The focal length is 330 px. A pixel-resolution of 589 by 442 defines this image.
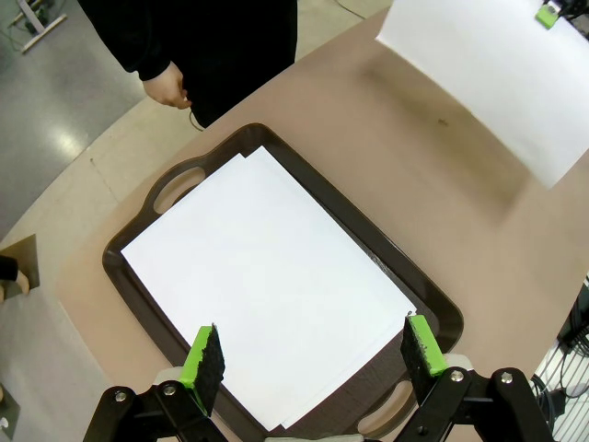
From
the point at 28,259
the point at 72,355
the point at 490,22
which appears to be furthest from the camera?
the point at 28,259

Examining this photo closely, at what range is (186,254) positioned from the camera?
408mm

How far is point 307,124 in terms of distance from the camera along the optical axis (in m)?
0.463

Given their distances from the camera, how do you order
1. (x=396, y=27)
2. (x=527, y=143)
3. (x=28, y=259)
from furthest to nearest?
(x=28, y=259) → (x=396, y=27) → (x=527, y=143)

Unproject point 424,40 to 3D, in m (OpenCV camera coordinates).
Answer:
(0.165, -0.254, 0.361)

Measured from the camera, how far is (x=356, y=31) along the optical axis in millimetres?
524

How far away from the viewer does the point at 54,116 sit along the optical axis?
5.099 feet

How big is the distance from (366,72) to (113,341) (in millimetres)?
555

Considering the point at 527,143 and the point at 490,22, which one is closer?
the point at 490,22

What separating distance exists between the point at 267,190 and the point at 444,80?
0.282 m

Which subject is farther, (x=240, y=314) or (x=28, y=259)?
(x=28, y=259)

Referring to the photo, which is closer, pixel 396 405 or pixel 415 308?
pixel 396 405

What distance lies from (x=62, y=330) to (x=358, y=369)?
1.492 m

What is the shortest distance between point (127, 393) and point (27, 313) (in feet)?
5.902

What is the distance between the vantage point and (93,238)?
0.413 metres

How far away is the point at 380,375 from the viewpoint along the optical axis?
370 millimetres

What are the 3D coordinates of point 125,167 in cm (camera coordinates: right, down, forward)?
(-85.7, -33.7, 146.6)

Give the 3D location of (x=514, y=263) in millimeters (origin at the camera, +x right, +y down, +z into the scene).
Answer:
(314, 41, 411)

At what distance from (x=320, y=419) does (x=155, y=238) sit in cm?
31.3

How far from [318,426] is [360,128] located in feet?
1.335

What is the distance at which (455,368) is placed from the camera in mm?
94

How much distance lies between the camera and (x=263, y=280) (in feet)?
1.311

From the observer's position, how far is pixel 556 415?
46.6 cm
